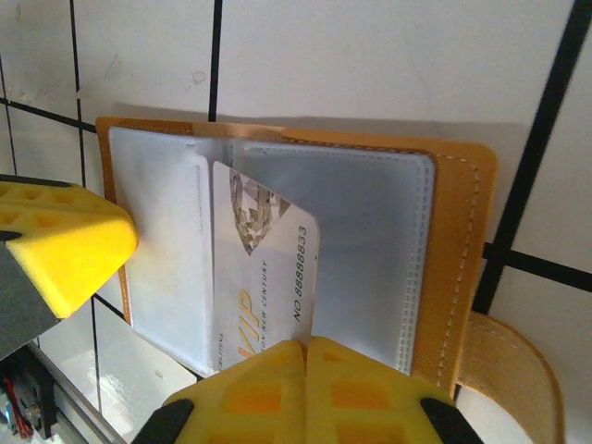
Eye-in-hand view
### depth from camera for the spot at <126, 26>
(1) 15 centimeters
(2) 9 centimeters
(1)

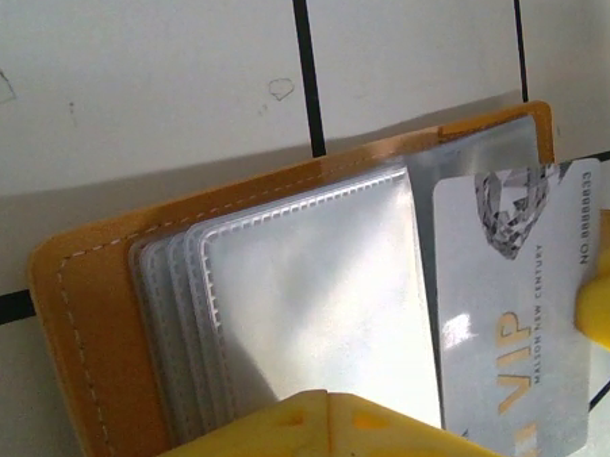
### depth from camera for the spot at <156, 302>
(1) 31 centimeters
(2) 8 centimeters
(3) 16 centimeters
(2)

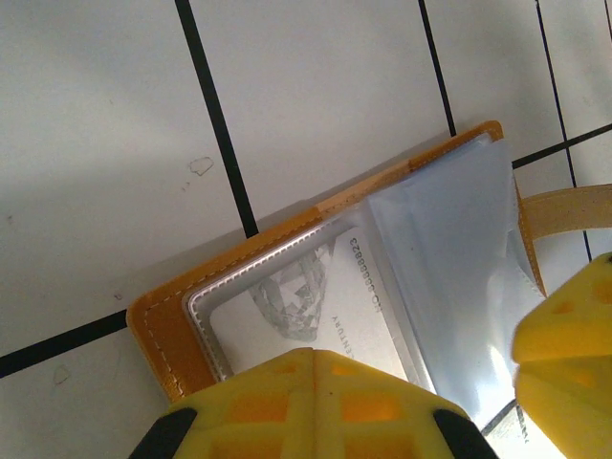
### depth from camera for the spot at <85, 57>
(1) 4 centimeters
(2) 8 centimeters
(2)

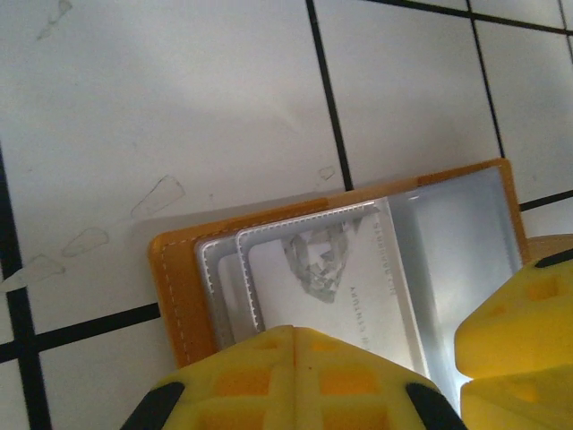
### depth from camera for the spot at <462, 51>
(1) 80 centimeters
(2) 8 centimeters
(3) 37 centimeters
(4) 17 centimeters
(4)

